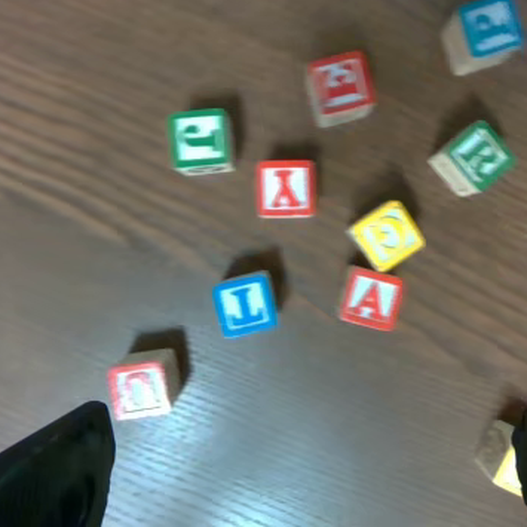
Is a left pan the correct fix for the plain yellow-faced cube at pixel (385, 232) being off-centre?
no
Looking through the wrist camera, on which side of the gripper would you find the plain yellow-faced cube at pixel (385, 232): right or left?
right
